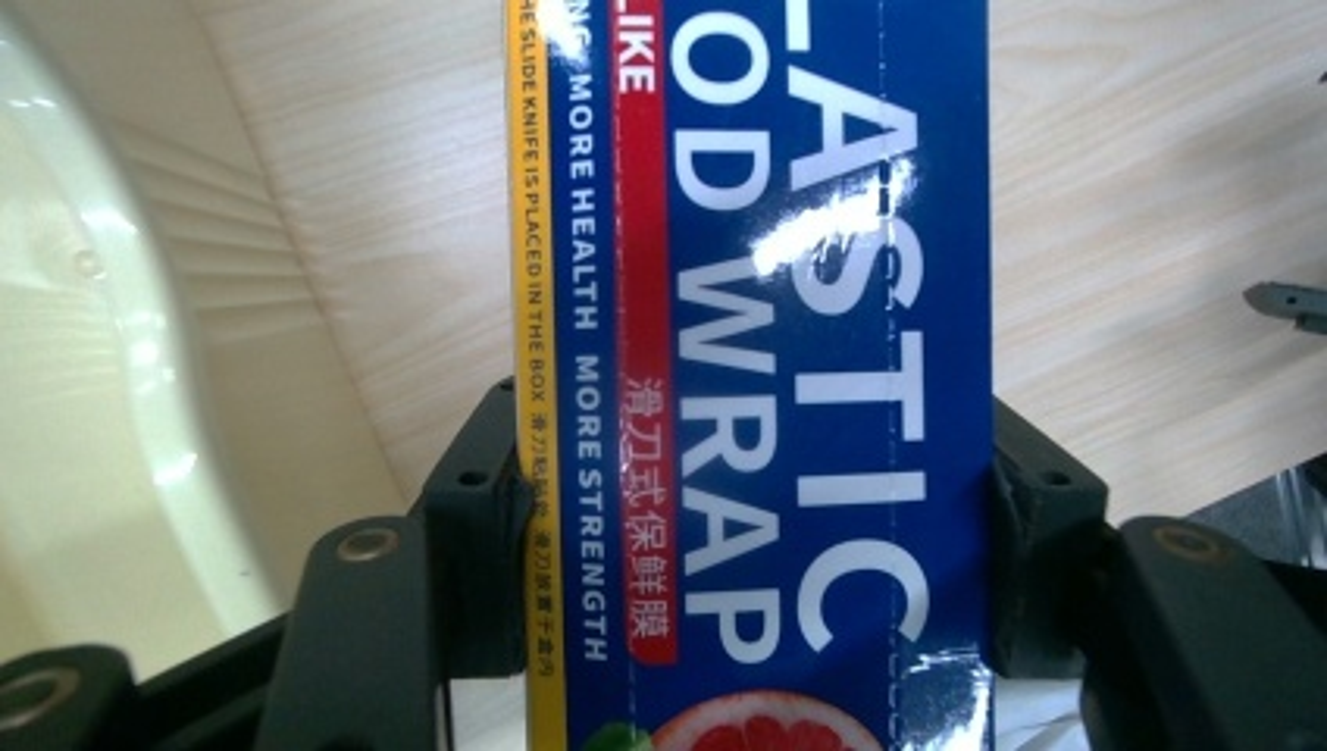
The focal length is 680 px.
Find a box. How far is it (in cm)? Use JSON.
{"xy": [749, 136], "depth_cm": 7.8}
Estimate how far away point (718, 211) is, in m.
0.08
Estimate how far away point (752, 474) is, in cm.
7.9
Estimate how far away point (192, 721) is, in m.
0.06
